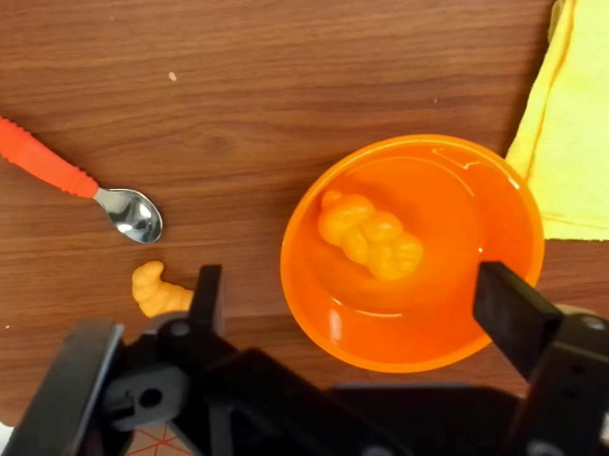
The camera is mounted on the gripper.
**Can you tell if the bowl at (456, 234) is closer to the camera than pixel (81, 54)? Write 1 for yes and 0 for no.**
0

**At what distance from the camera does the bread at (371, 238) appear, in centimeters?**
31.7 cm.

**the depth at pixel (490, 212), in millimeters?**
323 mm.

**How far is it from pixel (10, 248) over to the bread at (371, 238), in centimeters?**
25.7 cm.

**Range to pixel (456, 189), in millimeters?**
325 mm.

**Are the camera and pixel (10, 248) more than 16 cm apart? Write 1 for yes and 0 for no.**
1

